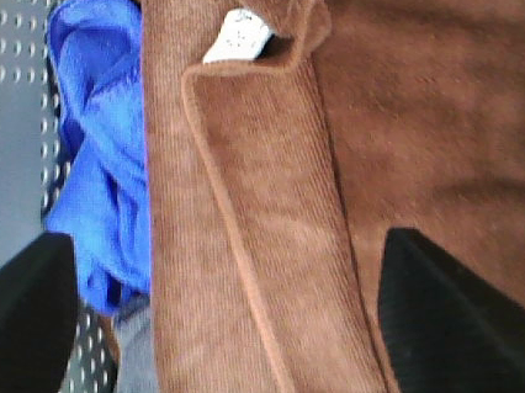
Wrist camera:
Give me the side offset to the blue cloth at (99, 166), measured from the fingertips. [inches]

left: 2.0 inches

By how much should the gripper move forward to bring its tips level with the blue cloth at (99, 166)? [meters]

0.127 meters

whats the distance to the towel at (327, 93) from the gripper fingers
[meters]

0.118 meters

